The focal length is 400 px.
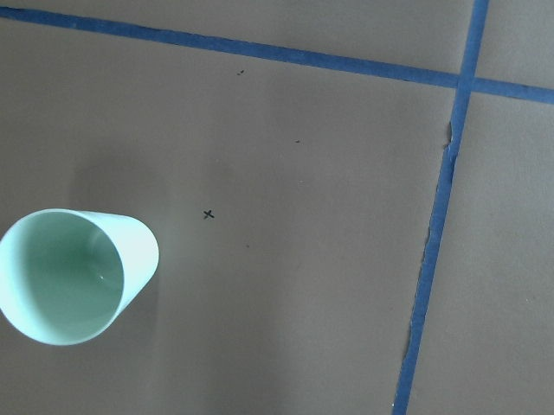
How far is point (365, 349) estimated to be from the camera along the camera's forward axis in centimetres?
29.6

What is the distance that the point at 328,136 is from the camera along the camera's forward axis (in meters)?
0.289

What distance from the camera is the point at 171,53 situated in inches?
11.48

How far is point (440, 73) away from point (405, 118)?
3.9 cm

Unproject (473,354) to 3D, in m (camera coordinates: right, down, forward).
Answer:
(0.143, 0.108, 0.293)

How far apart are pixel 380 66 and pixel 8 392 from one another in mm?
378

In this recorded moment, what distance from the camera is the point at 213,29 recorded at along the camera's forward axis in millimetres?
289

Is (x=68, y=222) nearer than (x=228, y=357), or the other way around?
(x=68, y=222)

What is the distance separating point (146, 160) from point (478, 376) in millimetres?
292

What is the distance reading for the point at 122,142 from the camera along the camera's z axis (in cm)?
29.7

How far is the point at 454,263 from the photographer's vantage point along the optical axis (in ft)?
0.950

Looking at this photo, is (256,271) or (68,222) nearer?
(68,222)

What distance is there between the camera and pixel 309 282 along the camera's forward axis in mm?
296

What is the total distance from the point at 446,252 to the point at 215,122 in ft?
0.631

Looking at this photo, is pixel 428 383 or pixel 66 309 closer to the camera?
pixel 66 309

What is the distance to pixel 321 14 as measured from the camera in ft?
0.932

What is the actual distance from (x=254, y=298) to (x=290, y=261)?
1.53 inches

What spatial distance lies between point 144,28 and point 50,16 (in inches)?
2.81

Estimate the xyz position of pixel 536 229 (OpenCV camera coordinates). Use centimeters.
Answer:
(18.4, 1.7, 28.5)

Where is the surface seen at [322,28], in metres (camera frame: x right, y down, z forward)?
(0.032, -0.127, 0.285)

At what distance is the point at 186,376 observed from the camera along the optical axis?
0.999ft
